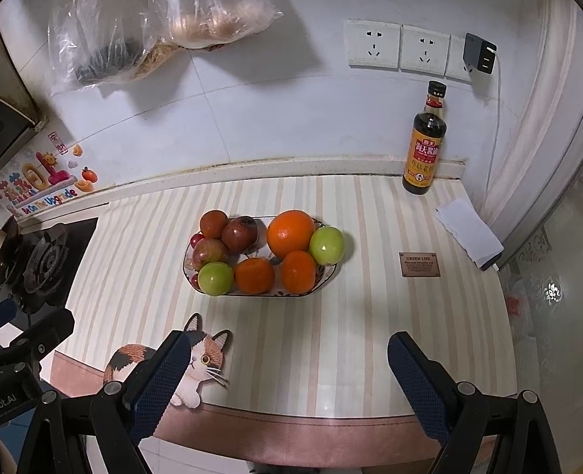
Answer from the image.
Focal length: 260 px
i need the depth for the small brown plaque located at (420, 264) Maybe 42.0 centimetres.
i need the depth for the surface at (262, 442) Maybe 28.5 centimetres.
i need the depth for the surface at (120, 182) Maybe 61.6 centimetres.
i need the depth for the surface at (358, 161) Maybe 53.9 centimetres.
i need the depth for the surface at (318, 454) Maybe 26.6 centimetres.
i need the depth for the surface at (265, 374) Maybe 34.8 centimetres.
